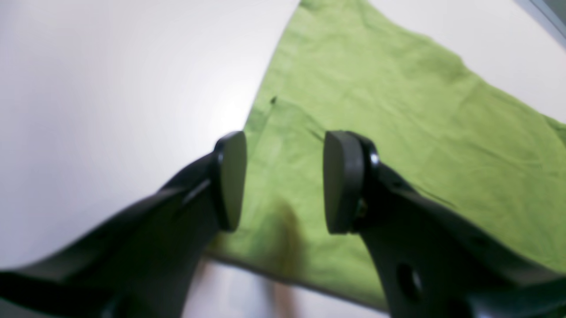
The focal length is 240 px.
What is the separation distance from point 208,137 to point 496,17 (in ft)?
1.40

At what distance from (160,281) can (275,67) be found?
186 mm

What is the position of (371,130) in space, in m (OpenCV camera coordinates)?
(0.075, -0.028, 0.216)

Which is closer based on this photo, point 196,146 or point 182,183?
point 182,183

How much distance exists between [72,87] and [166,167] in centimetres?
8.6

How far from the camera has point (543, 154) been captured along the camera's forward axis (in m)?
0.27

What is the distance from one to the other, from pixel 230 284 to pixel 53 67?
19.1 cm

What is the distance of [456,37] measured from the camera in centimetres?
29.3

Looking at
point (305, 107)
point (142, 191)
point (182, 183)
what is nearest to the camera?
point (182, 183)

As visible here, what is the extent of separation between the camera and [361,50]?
24.4 centimetres

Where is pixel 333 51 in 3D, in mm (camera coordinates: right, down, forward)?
(44, -107, 233)

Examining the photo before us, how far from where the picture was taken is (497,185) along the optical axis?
23.9 cm

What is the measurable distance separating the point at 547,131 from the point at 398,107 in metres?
0.22

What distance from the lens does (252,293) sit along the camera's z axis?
154 mm

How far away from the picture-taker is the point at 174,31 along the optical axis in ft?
0.64

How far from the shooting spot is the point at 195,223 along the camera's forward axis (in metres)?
0.08

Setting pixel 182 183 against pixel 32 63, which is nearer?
pixel 182 183

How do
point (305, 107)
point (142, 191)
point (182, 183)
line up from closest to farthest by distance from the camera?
point (182, 183) → point (142, 191) → point (305, 107)

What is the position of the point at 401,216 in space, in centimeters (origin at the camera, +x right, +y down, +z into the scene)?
(3.4, 1.7, 7.3)

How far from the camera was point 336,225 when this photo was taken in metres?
0.10

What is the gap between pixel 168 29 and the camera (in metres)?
0.19

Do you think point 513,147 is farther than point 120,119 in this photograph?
Yes

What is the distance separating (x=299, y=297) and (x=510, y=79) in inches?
14.16
